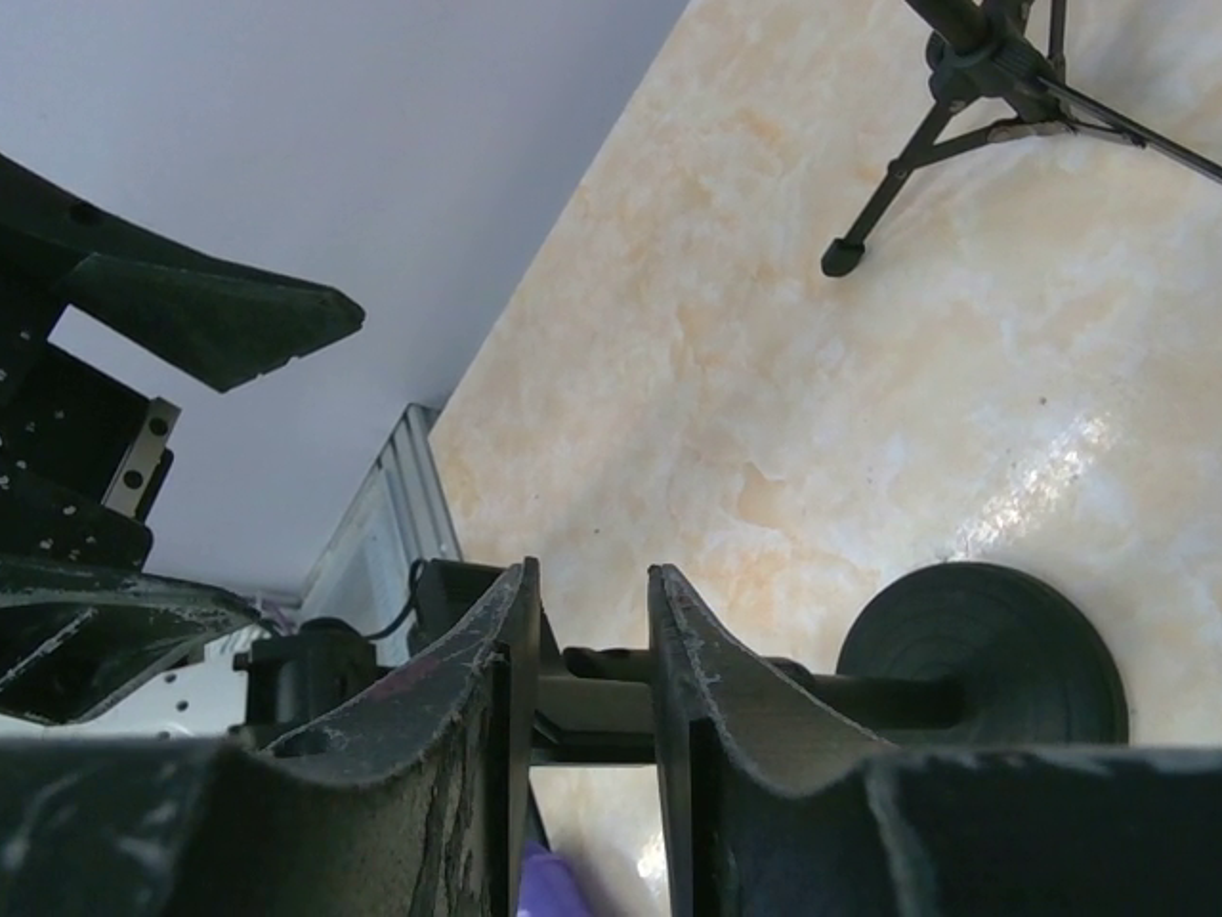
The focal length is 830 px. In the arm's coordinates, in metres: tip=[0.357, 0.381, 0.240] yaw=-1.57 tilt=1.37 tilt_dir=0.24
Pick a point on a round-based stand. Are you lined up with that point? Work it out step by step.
Round-based stand: pixel (969, 629)
Spot straight below the gripper: (1075, 683)
Error right in the image ~ -0.033 m
Error up in the image ~ 0.023 m
Image right, in the arm's axes = (cos(yaw), sin(yaw)) = (cos(-1.57), sin(-1.57)) = (0.001, -1.000)
Image up, in the arm's axes = (-sin(yaw), cos(yaw)) = (1.000, 0.001)
Move = error right * image right + error up * image up = -0.033 * (0.001, -1.000) + 0.023 * (1.000, 0.001) = (0.023, 0.033) m
Target = tip + move = (0.357, 0.381) + (0.023, 0.033) = (0.380, 0.414) m
Distance to move = sqrt(0.023**2 + 0.033**2) = 0.040 m
Lined up (within 0.02 m)? 0.040 >= 0.02, so no
